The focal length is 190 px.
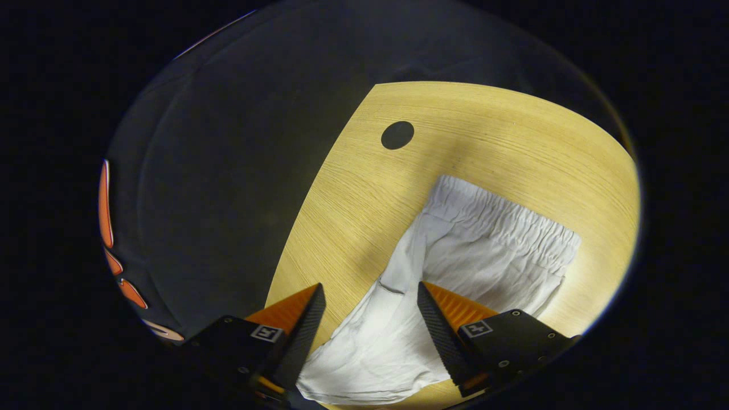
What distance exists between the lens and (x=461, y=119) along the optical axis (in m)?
0.19

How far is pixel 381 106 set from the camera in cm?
29.6

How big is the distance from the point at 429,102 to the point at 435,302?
0.30m

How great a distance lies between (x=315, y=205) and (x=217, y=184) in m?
0.19

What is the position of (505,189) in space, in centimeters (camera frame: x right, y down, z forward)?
(14.0, -2.2, 14.2)

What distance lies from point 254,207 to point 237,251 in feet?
0.40

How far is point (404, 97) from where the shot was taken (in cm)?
26.6

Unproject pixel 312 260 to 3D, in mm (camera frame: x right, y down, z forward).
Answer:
(-93, 101, 296)

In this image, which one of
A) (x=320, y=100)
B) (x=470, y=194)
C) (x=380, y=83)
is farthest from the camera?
(x=380, y=83)

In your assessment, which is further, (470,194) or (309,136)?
(309,136)

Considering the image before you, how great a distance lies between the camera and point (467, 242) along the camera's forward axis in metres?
0.15

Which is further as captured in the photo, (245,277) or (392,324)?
(245,277)

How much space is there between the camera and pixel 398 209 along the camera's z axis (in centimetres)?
21.8

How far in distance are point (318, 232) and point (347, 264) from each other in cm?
9.1

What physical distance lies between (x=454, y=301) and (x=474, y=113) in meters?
0.24

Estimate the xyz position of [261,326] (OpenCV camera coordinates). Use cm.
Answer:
(-5.4, 6.8, 6.4)

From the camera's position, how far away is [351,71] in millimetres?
270

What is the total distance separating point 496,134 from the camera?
156 millimetres

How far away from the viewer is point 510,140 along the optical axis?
0.14 metres

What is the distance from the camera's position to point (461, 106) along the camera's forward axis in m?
0.19

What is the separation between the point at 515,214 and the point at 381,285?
0.17 metres

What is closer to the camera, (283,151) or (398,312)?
(398,312)

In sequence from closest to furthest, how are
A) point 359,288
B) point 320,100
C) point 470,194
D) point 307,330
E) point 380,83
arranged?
point 307,330 → point 470,194 → point 359,288 → point 320,100 → point 380,83
